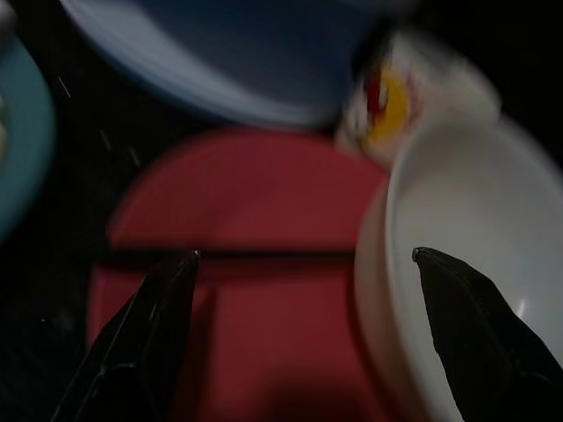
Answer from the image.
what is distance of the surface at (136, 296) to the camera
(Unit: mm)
~79 millimetres.
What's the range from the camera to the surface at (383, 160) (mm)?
~238 millimetres.
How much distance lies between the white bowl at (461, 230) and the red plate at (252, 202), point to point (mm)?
~115 millimetres.
